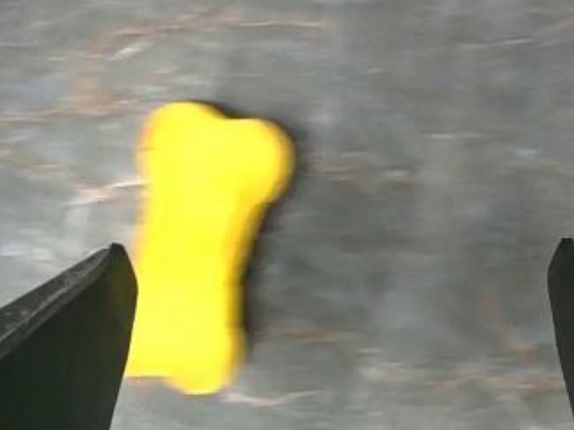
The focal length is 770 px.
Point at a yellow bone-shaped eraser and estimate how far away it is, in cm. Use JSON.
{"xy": [214, 159], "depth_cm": 18.7}
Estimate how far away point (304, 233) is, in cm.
20.9
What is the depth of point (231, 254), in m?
0.19
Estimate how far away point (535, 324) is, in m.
0.21
